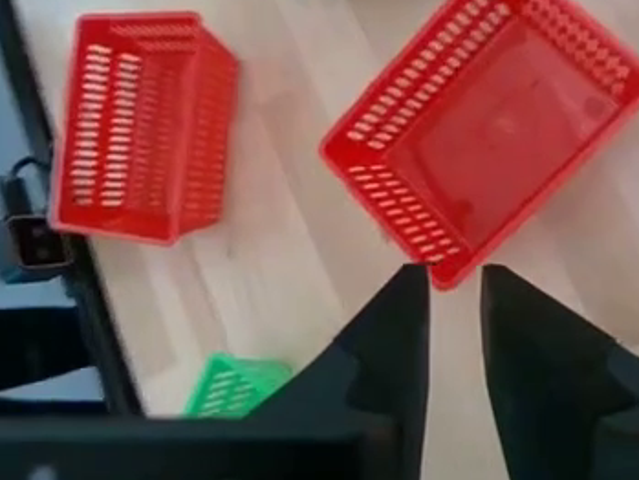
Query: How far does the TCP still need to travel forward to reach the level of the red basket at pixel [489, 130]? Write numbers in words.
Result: Ten inches
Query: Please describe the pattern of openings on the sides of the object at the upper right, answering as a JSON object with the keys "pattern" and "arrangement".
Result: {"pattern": "small elongated slots", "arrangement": "rows"}
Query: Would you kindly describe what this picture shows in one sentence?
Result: A dark two-fingered gripper is seen above a light wood-look surface holding two red plastic baskets and a partly hidden green one.
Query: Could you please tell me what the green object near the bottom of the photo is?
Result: It is a green plastic basket with slotted sides, partly hidden by the gripper.
